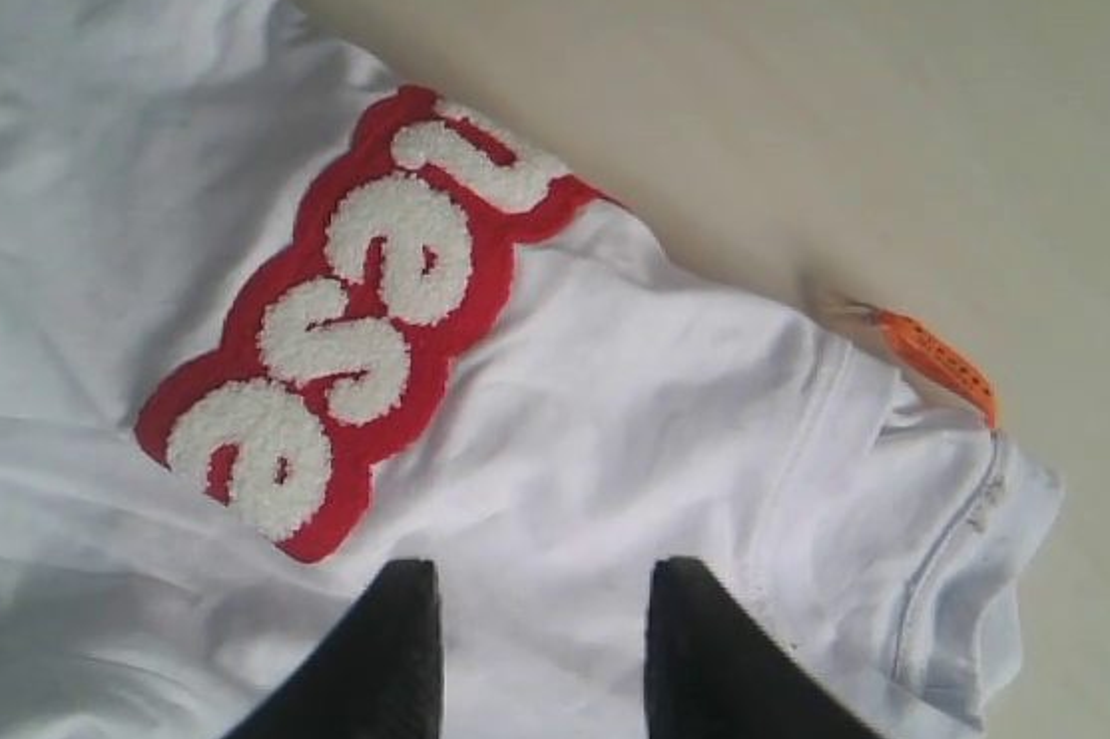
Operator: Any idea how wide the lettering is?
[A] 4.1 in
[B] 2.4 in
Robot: B
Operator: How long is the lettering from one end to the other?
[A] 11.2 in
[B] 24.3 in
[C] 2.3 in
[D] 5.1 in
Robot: D
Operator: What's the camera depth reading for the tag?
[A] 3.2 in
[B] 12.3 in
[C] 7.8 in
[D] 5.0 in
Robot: B
